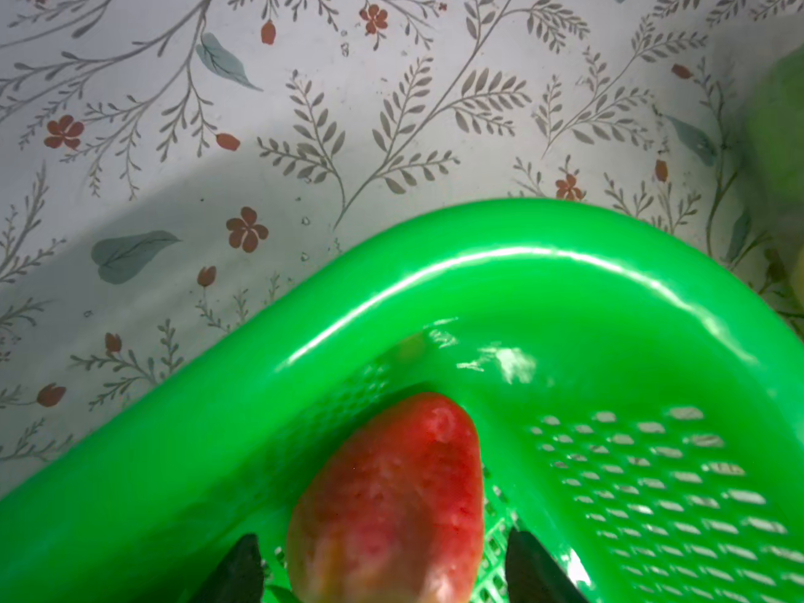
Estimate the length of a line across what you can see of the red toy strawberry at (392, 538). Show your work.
Physical span ≈ 6.4 cm
Endpoints: (291, 591), (484, 492)
Apparent span = √((484 − 291)² + (591 − 492)²) = 217 px
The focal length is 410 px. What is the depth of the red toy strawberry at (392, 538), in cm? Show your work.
Distance from the camera = focal length × physical span ÷ apparent span = 410 × 6.4 ÷ 217 = 12.1 cm
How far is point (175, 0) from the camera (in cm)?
17.9
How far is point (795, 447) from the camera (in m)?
0.082
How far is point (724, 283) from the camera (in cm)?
8.2
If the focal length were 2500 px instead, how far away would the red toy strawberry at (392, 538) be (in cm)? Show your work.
Distance from the camera = focal length × physical span ÷ apparent span = 2500 × 6.4 ÷ 217 = 73.7 cm
